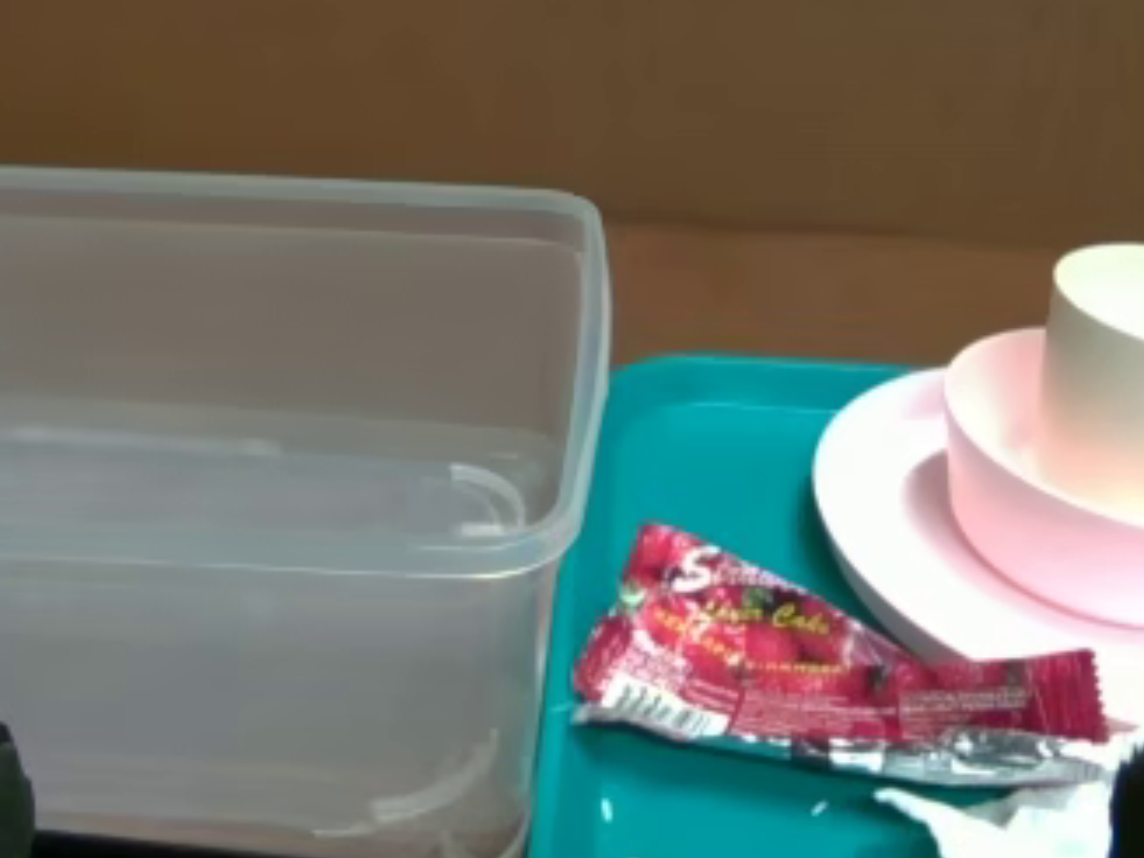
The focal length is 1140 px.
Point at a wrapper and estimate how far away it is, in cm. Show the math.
Pixel: (820, 677)
Opposite edges: (600, 620), (1102, 713)
Apparent size = sqrt((1102 - 600)^2 + (713 - 620)^2) = 511 px
Physical size: about 12.9 cm
Depth = focal length * physical size / apparent size = 1140 * 12.9 / 511 = 28.8 cm
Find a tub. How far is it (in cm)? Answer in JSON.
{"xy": [50, 485], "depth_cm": 39.0}
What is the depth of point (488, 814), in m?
0.278
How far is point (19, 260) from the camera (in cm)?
38.0
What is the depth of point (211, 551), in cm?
21.6
